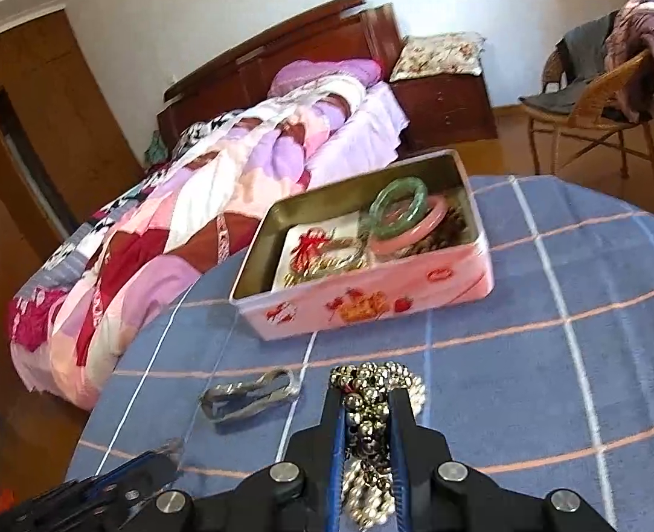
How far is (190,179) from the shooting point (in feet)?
3.232

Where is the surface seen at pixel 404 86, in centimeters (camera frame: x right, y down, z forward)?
(40.5, -101.0, 187.2)

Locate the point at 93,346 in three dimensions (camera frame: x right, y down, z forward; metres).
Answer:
(-0.531, 0.165, 0.703)

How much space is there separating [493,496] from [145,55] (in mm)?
3579

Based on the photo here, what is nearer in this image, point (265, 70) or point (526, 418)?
point (526, 418)

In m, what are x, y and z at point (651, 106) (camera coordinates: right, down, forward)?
(0.921, -0.508, 0.695)

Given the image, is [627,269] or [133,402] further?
[133,402]

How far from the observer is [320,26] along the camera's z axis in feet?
6.545

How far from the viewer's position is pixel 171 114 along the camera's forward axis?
2.695 meters

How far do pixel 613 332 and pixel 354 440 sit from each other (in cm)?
17.2

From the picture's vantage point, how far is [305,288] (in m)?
0.263

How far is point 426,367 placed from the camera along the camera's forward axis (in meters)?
0.218

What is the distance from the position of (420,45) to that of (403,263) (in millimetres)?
2083

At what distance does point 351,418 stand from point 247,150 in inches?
39.03

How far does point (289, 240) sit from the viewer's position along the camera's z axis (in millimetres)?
397

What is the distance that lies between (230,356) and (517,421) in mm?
235

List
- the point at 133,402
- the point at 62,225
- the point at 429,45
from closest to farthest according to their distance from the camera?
the point at 133,402
the point at 429,45
the point at 62,225

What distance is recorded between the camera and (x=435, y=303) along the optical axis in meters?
0.251

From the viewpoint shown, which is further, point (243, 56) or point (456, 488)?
point (243, 56)

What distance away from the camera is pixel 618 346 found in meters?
0.160

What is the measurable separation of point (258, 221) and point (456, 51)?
1.622m

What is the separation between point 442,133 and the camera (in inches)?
77.81

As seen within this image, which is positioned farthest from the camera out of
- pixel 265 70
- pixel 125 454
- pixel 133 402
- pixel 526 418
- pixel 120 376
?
pixel 265 70
